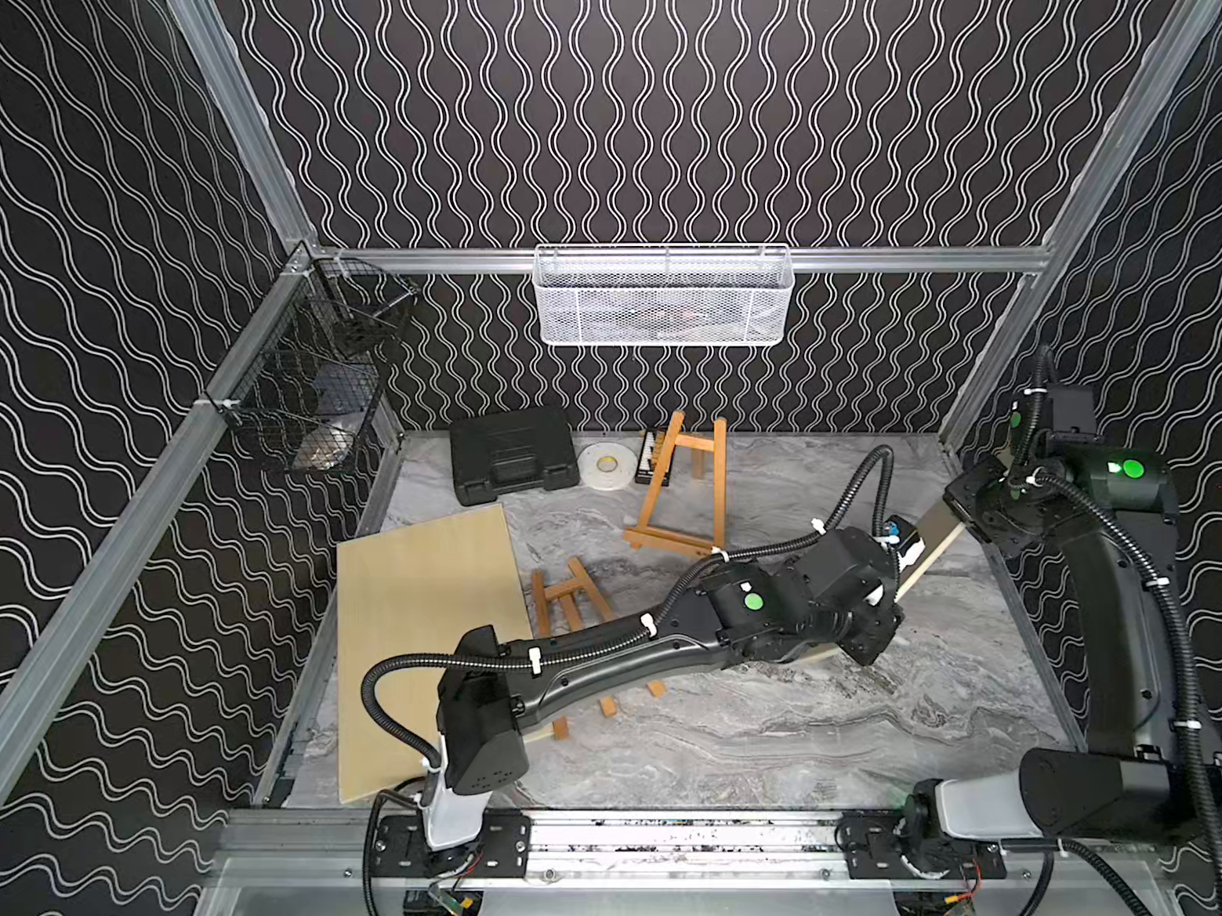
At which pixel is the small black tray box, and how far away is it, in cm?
(642, 475), 114.3 cm
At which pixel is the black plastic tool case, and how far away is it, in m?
(492, 455), 1.120 m
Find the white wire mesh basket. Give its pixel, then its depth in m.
(693, 289), 0.611 m
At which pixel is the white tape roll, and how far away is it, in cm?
(603, 465), 117.9 cm
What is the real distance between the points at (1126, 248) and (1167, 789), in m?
0.763
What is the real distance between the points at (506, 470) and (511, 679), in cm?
70.6
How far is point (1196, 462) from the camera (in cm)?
69.1
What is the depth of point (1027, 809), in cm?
48.3
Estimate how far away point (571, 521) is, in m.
1.095
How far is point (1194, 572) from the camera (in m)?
0.694
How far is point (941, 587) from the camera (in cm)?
100.9
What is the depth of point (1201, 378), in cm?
68.9
